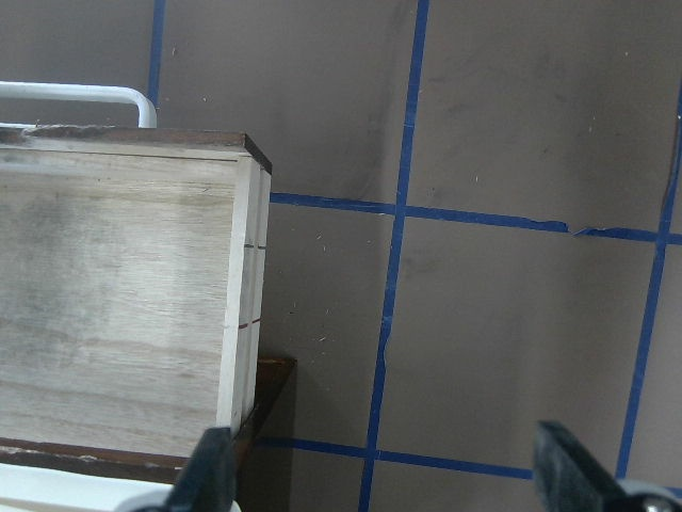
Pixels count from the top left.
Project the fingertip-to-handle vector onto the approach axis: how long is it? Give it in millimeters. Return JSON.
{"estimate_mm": 188}
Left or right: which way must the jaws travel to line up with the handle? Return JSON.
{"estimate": "left"}
